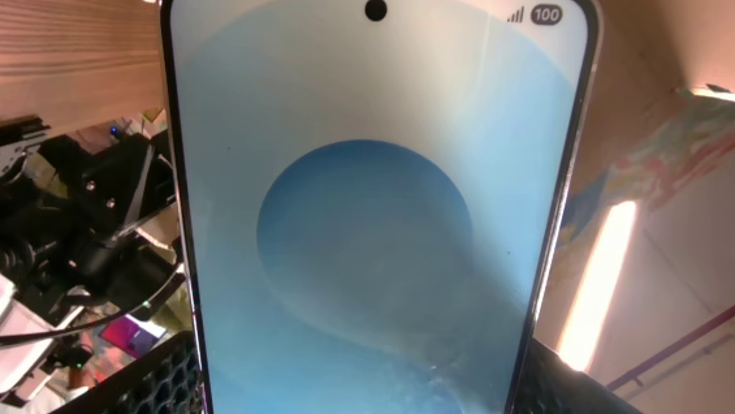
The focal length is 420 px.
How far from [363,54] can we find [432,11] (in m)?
0.01

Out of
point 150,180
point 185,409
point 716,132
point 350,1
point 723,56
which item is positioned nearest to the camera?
point 350,1

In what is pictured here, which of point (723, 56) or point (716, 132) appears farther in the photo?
point (716, 132)

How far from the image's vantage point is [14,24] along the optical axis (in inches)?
15.46

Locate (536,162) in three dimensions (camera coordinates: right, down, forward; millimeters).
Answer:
(29, -8, 73)

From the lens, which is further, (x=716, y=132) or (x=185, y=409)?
(x=716, y=132)

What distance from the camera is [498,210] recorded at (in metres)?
0.08

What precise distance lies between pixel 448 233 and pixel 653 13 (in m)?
0.87

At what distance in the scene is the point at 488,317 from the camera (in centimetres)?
8.4

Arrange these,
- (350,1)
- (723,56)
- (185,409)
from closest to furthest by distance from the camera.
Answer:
1. (350,1)
2. (185,409)
3. (723,56)

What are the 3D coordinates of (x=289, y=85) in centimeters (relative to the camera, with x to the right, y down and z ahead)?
(-1.3, -2.0, 7.0)

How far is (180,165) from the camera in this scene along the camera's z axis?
2.97 inches

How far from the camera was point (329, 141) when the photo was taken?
0.239ft

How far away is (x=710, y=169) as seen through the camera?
1.62m

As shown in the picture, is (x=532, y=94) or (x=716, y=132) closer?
(x=532, y=94)

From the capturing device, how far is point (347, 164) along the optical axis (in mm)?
74

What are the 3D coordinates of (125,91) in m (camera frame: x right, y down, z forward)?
(-0.406, -0.193, 0.700)

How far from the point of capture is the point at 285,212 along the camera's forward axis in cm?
7.8

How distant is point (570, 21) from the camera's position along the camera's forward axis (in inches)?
2.57

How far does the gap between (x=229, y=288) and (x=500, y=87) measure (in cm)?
6.2

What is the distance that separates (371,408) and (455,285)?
35 mm
